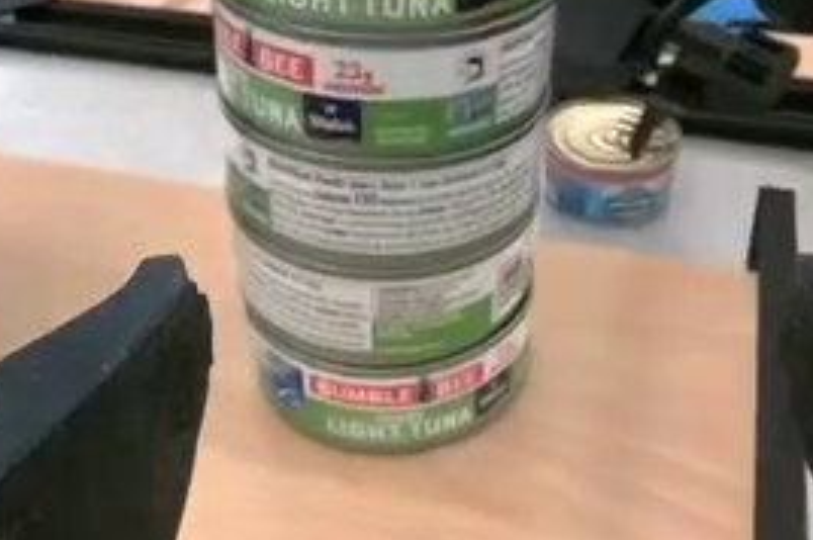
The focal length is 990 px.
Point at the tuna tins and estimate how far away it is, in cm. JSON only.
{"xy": [383, 74], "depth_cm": 21.0}
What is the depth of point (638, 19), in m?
0.47
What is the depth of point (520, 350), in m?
0.28
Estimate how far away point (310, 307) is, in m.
0.25
